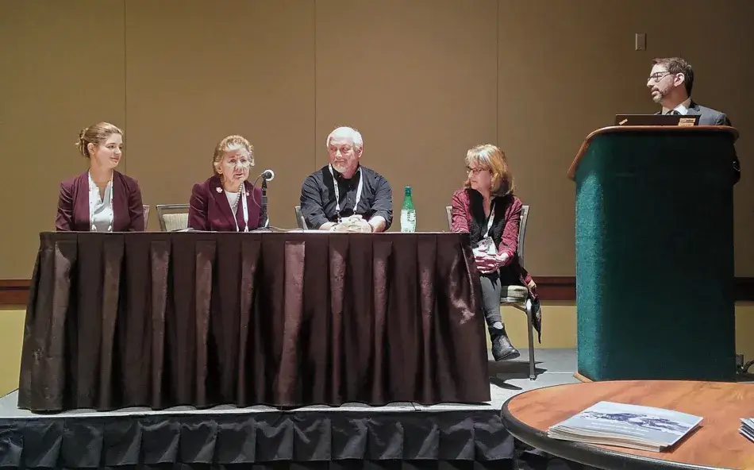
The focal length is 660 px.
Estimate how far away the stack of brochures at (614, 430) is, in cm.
106.6
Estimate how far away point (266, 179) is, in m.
2.863
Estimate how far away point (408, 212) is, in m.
2.965
